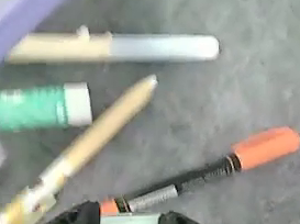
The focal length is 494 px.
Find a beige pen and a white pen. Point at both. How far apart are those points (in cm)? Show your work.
Beige pen: pixel (79, 148), depth ≈ 27.1 cm
White pen: pixel (120, 47), depth ≈ 27.8 cm
Gap in the image plane ≈ 6.1 cm
Depth gap = 27.8 - 27.1 = 0.7 cm
Straight-line distance = √(gap in the image plane² + depth gap²) = √(6.1² + 0.7²) = 6.1 cm
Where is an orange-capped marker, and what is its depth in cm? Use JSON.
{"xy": [210, 168], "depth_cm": 28.9}
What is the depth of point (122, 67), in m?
0.285
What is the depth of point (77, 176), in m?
0.278
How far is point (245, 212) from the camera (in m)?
0.294
